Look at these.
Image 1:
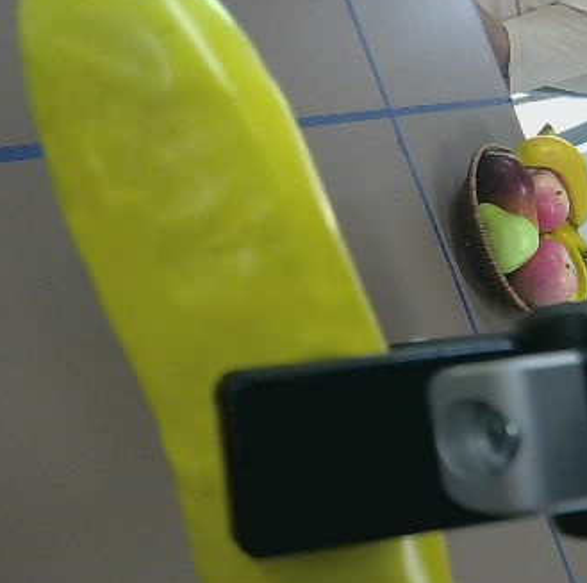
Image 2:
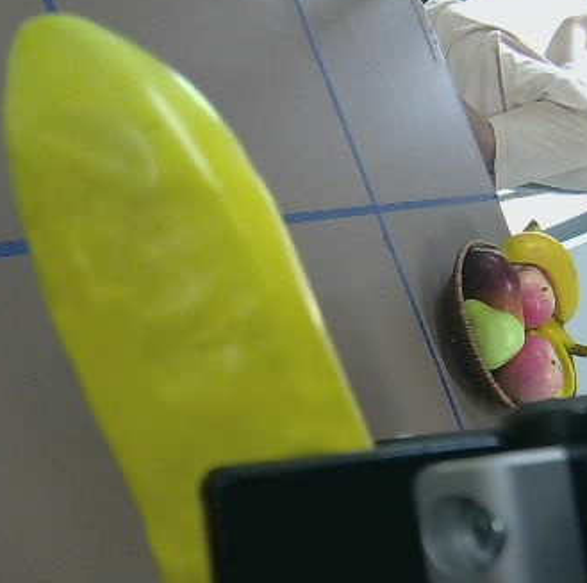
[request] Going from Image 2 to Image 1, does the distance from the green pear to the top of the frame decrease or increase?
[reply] Decrease.
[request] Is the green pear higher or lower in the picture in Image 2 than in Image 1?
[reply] Lower.
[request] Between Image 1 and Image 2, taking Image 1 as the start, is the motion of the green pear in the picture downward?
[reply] Yes.
